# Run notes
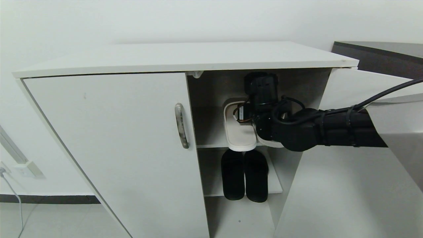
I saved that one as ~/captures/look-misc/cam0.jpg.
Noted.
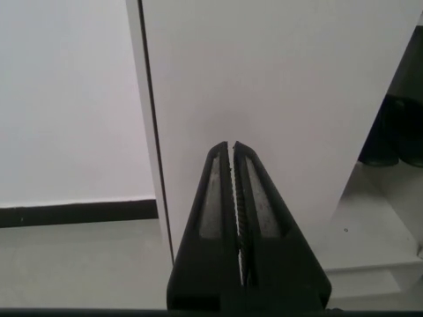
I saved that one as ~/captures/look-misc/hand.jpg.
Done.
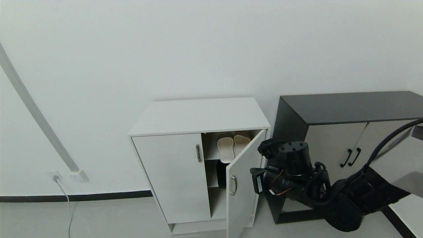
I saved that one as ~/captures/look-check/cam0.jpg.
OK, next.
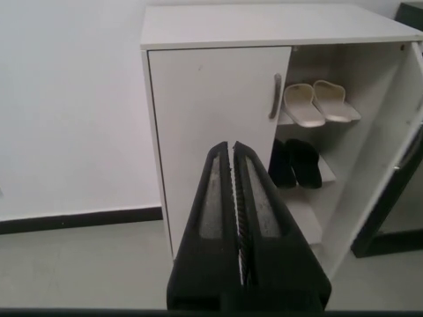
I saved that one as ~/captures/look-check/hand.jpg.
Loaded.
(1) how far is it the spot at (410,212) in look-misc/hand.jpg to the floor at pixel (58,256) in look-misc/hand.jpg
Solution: The straight-line distance between the spot at (410,212) in look-misc/hand.jpg and the floor at pixel (58,256) in look-misc/hand.jpg is 718 mm.
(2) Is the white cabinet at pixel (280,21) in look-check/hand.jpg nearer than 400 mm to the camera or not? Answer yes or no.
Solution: no
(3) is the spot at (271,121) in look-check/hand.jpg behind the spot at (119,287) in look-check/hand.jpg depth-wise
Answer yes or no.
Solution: no
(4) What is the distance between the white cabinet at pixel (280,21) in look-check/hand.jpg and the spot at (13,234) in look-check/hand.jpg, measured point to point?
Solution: The vector from the white cabinet at pixel (280,21) in look-check/hand.jpg to the spot at (13,234) in look-check/hand.jpg has a length of 1034 mm.
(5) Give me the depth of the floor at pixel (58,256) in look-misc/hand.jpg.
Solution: Looking through the camera, the floor at pixel (58,256) in look-misc/hand.jpg is about 627 mm away.
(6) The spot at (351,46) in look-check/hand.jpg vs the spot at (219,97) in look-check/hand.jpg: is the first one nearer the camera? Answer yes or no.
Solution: no
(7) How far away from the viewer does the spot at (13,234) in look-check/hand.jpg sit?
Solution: The range from the camera to the spot at (13,234) in look-check/hand.jpg is 961 mm.
